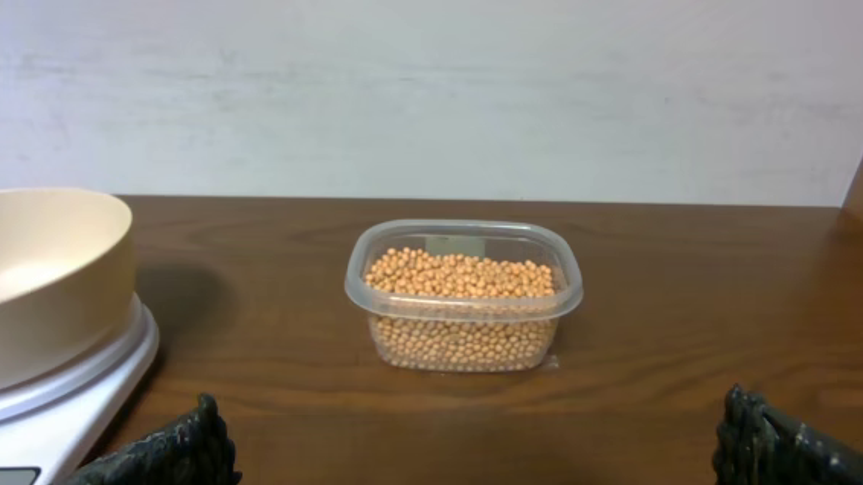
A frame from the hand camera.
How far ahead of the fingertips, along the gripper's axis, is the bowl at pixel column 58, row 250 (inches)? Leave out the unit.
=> 9.8
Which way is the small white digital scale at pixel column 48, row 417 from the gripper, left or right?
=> left
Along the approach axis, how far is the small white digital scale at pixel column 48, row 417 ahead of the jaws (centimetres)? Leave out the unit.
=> 14.3
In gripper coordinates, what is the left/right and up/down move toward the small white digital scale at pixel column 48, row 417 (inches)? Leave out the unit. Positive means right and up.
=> (-9.3, -4.6)
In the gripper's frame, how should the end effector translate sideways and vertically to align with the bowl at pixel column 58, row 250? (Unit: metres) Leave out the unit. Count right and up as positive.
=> (-0.290, -0.059)
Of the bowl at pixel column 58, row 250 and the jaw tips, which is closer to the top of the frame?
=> the bowl at pixel column 58, row 250
